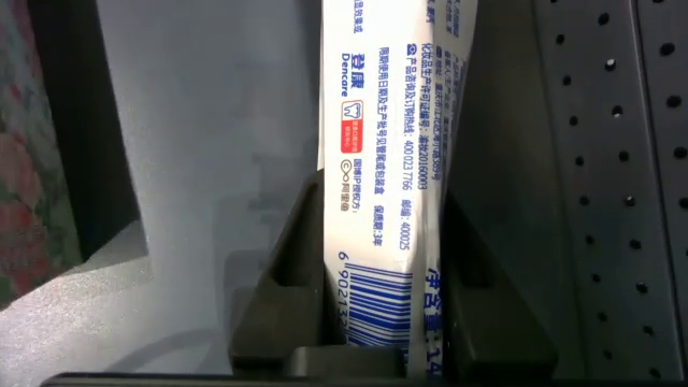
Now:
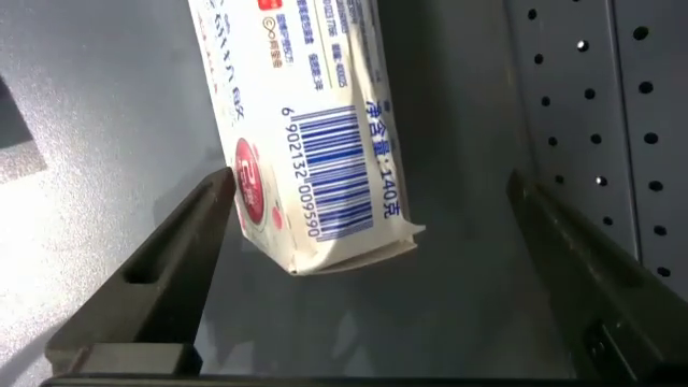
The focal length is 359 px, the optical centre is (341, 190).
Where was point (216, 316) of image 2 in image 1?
out of view
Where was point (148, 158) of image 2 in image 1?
[228, 268]
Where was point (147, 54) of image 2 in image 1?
[244, 181]
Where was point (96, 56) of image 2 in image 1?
[205, 182]
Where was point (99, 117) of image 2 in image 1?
[197, 231]
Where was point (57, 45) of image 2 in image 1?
[179, 173]
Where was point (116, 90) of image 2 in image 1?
[215, 210]
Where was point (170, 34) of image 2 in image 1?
[264, 166]
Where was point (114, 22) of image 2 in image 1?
[224, 155]
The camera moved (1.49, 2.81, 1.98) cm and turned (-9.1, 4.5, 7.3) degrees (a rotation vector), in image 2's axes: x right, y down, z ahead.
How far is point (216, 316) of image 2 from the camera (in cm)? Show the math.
Same point in image 1: out of view, so can't triangulate
Estimated depth ≈ 15.2 cm
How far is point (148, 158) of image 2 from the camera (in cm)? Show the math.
Same point in image 1: (228, 268)
Lens distortion: small
Corrected for the turn = (228, 268) rotated by (9.1, -4.5, -7.3) degrees = (207, 227)
Parallax in y = 227 - 158 = 69 px
Pixels from centre = 227 - 190 = 37 px
Depth = (focal length × move down - pixels from centre × move ahead) / parallax = (359 × 2.81 - 37 × 1.98) / 69 = (1008.79 - 73.26) / 69 = 935.53 / 69 = 13.6 cm
